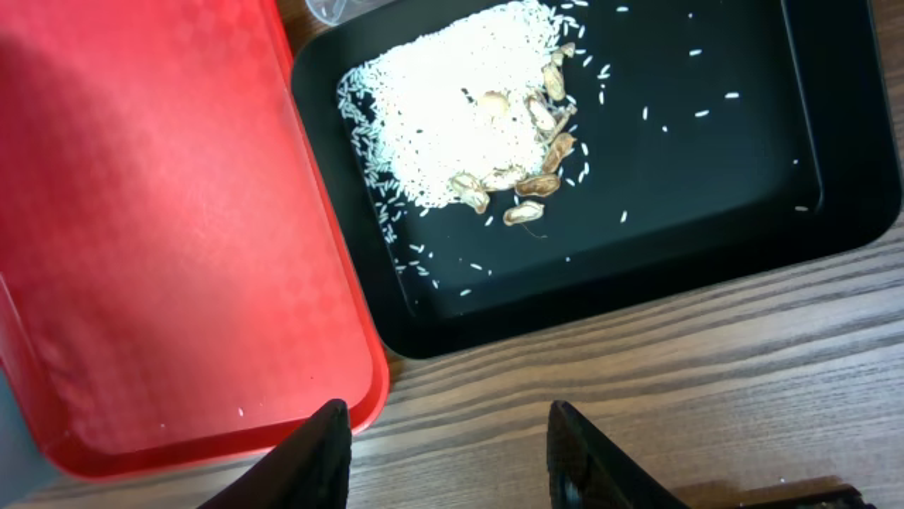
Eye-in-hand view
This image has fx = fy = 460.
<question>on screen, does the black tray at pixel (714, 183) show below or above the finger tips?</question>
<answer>Above.</answer>
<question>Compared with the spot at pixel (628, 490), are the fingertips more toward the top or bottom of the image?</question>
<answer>Top.</answer>
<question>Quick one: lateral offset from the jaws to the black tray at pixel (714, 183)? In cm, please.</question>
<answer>Right: 14.9 cm.</answer>
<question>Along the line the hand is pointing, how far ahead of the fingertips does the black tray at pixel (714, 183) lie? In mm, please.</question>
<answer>Around 180 mm.</answer>
